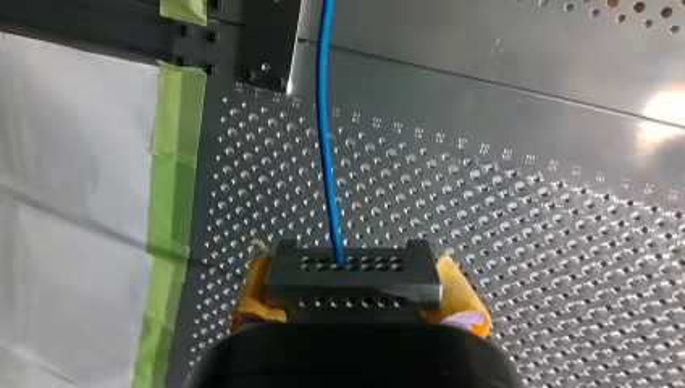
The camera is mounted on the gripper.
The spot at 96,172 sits 54.3 cm from the camera.
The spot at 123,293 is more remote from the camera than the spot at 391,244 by 10.1 cm.
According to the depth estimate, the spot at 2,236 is 61.2 cm from the camera.
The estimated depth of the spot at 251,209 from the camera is 50.9 cm.
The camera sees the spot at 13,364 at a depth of 68.2 cm.
